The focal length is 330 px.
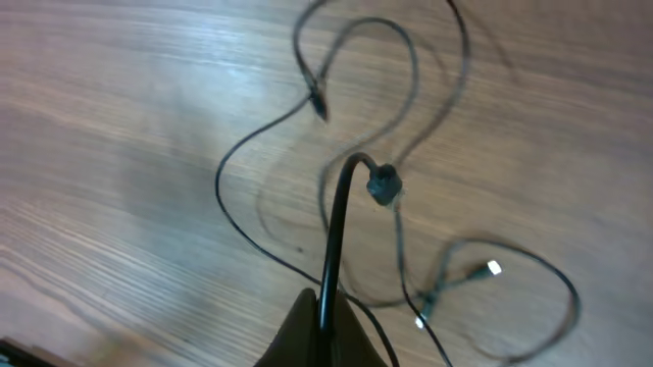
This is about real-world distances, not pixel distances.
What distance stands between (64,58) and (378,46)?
36.3 centimetres

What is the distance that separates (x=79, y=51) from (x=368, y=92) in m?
0.338

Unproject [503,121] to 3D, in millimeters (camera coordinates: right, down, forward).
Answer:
(148, -50, 270)

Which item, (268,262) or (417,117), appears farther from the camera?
(268,262)

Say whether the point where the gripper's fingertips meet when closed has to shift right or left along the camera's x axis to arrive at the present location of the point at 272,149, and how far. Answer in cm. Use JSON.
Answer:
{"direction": "left", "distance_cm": 4.9}

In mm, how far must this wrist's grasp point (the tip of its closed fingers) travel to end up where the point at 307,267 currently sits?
248

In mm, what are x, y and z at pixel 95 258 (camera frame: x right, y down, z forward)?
(-289, 96, 416)

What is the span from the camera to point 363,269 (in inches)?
12.64

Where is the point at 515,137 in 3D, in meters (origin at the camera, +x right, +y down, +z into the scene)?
(0.158, -0.037, 0.269)

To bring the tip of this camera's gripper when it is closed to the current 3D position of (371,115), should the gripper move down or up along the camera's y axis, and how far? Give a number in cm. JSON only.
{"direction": "up", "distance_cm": 9.5}

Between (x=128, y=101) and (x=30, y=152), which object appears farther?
(x=30, y=152)

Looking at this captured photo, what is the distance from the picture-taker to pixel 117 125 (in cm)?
37.6

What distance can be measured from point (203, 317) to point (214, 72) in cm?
27.5

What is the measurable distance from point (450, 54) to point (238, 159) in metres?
0.220

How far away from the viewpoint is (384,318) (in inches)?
12.73

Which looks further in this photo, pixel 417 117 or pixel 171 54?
pixel 171 54

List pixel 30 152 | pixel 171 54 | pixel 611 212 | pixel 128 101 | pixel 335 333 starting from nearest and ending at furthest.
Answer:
pixel 335 333
pixel 611 212
pixel 171 54
pixel 128 101
pixel 30 152

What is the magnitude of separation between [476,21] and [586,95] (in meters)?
0.101

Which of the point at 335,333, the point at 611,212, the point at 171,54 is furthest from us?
the point at 171,54

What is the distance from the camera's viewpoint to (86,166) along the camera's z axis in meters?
0.397

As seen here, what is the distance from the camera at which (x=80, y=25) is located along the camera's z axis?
1.213 feet

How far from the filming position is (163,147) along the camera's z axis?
0.363 metres

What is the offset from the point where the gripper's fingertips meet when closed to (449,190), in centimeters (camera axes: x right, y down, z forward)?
(11.1, -2.8, 19.5)

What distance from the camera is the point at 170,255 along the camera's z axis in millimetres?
383

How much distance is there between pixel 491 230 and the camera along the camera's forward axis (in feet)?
0.934

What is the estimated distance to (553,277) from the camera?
0.909 feet

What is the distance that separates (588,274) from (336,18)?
30.4 centimetres
